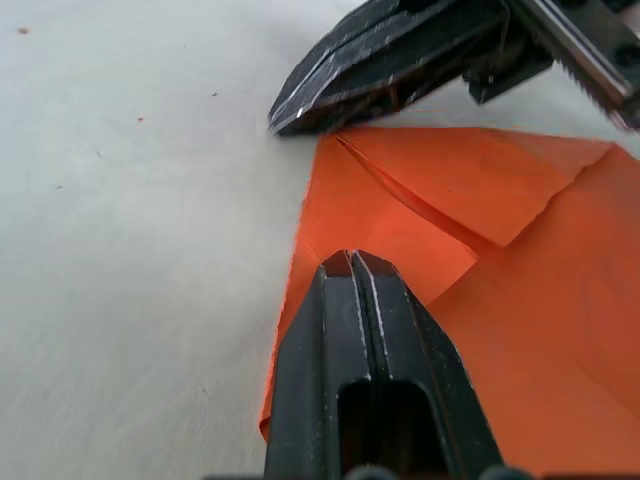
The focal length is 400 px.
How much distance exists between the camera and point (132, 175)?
0.351 feet

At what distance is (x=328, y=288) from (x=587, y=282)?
8.1cm

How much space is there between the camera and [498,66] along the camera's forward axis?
0.117 m

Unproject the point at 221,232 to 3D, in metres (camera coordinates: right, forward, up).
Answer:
(-0.026, 0.103, 0.002)

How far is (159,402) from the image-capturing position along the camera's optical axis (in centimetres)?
7.9

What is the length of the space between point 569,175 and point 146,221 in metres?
0.131

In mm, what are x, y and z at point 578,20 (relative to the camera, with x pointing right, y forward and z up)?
(60, 90, 51)

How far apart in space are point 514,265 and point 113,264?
0.103m

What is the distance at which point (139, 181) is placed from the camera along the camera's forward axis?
0.107m

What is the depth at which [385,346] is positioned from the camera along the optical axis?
6.1cm

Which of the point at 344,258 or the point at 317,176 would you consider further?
the point at 317,176

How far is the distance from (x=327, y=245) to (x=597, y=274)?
0.251 feet

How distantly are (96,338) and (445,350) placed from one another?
2.81 inches

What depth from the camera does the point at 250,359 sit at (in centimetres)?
8.8

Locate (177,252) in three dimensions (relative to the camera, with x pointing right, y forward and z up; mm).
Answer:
(-35, 97, -3)

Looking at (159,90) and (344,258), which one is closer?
(344,258)

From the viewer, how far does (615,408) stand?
93 mm

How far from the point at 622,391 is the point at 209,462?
0.318 ft

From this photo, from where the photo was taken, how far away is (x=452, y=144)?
0.133 m

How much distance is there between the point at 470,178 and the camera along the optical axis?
122mm

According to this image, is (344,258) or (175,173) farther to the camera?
(175,173)
